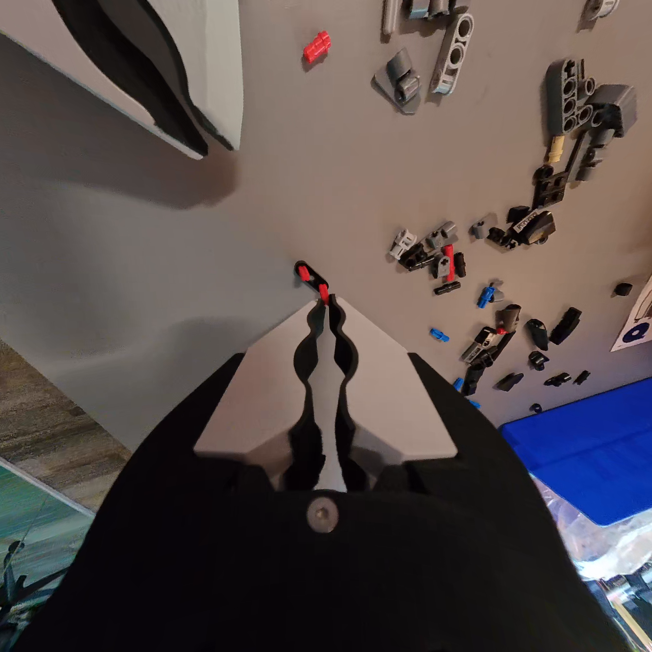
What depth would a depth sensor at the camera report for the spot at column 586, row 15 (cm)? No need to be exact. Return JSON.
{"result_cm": 12}
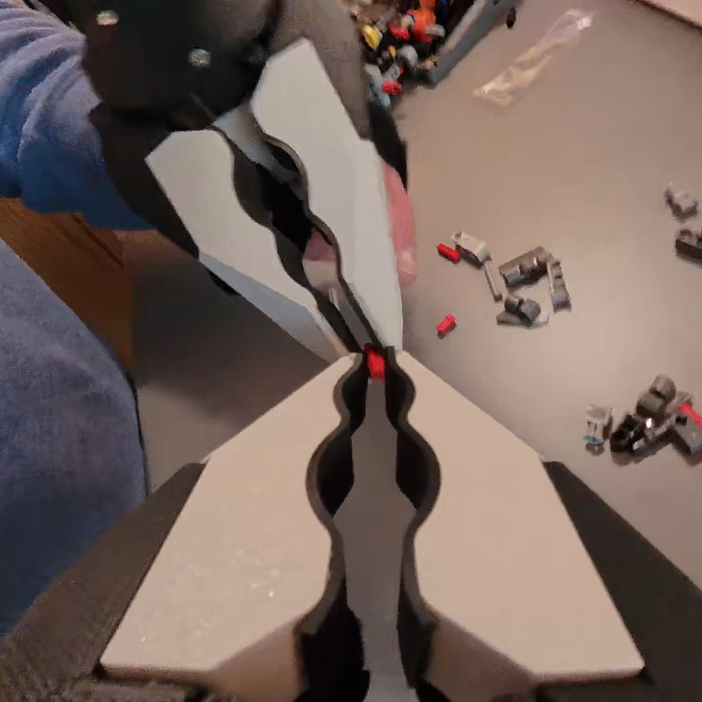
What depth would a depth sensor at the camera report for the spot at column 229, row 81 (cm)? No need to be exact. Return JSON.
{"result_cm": 19}
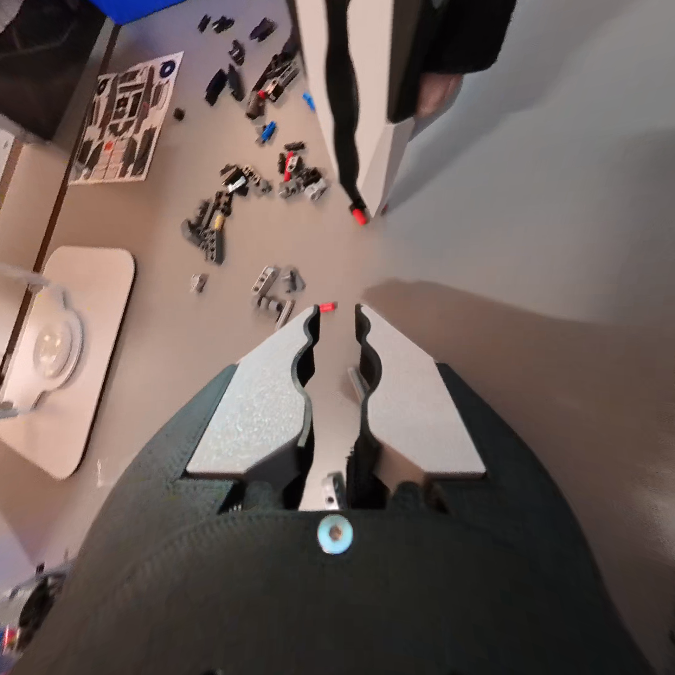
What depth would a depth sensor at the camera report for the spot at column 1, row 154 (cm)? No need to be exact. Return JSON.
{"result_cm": 116}
